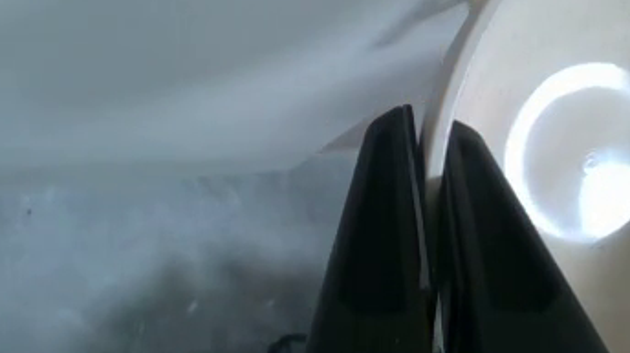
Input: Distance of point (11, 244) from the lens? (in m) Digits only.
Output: 0.734
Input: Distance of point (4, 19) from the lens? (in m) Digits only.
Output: 0.255
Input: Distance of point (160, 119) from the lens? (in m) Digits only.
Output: 0.443
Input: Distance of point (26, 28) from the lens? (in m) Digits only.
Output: 0.265
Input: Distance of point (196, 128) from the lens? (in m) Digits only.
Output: 0.482
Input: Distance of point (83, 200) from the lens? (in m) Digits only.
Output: 0.767
